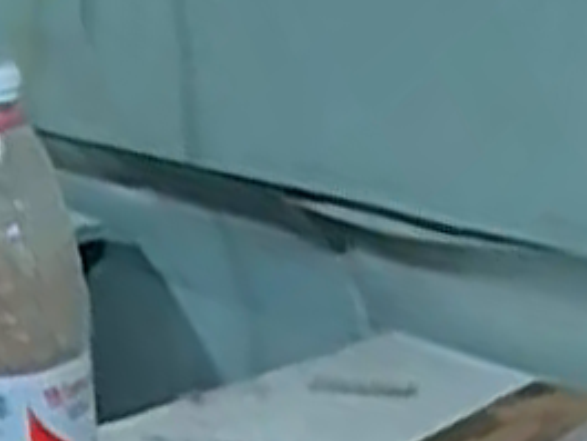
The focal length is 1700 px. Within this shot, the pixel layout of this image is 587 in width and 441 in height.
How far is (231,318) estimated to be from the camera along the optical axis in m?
1.676

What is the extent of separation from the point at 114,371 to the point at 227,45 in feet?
1.147

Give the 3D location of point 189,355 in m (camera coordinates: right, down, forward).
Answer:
(-0.105, 0.137, 1.724)

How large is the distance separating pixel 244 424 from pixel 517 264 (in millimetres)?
237

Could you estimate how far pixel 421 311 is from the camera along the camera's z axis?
1368mm

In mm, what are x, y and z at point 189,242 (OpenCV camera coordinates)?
(-103, 22, 1676)

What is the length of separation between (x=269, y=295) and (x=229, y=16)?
277 mm

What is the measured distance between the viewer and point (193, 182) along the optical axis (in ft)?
5.327

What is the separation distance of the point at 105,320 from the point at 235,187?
0.255 meters

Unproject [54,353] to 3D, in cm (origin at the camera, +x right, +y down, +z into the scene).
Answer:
(-13.3, 7.4, 94.3)

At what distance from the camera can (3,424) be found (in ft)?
3.060

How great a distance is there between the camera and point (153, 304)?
1.761 m

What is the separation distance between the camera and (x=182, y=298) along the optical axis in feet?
5.627

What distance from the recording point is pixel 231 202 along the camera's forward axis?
5.206 feet

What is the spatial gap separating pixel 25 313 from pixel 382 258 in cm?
48.1

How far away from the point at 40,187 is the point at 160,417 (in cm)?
38.1

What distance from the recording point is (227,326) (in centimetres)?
168.6

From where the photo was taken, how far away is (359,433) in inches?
48.84
